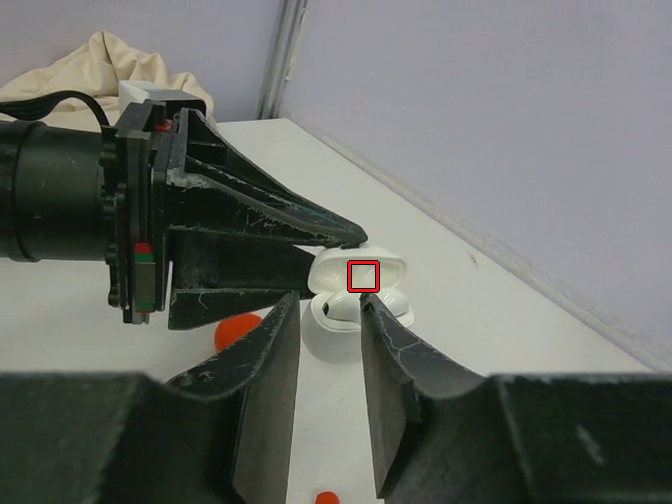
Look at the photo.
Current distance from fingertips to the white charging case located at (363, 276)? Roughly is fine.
about 29mm

